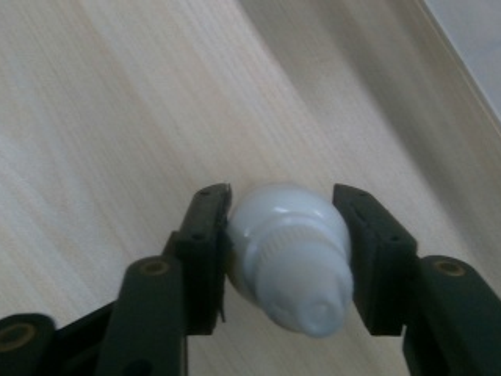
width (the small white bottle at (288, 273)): 2.6 centimeters.
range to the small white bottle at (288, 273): 6.5 centimeters.
